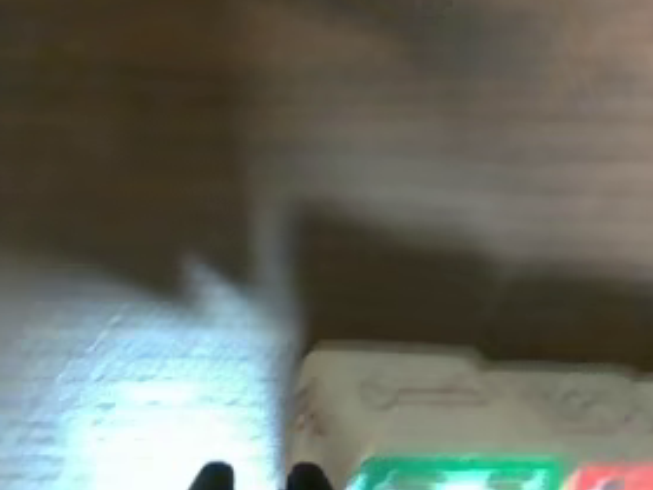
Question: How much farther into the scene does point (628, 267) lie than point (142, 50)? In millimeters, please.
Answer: I'd say 31 mm.

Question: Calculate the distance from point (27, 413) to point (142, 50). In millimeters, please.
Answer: Roughly 58 mm in a straight line.

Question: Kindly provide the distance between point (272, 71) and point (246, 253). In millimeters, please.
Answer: Close to 27 mm.

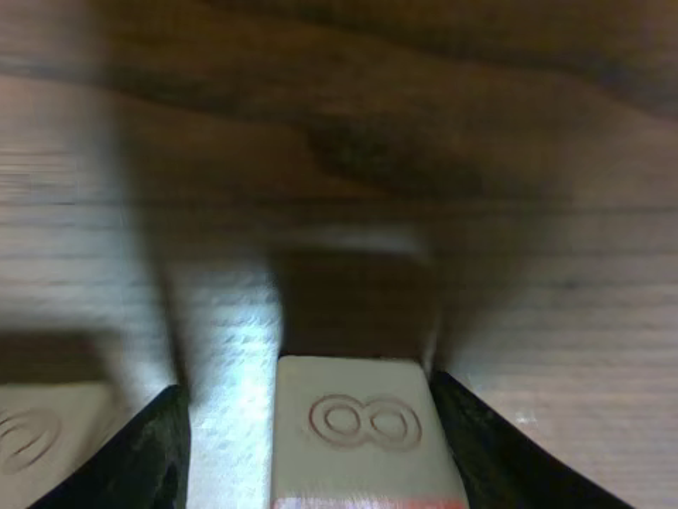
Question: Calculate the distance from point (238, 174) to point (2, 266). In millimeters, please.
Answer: Roughly 48 mm in a straight line.

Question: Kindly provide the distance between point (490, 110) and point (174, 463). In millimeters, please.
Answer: Close to 83 mm.

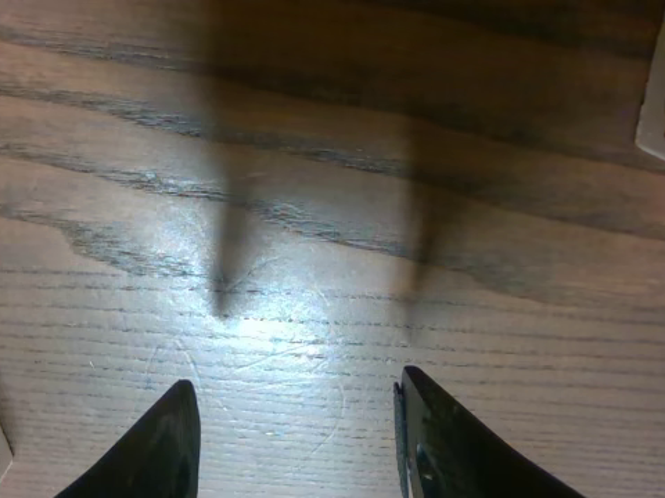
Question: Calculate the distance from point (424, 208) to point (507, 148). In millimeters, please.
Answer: Roughly 19 mm in a straight line.

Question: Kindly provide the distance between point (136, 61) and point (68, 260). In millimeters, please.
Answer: Close to 49 mm.

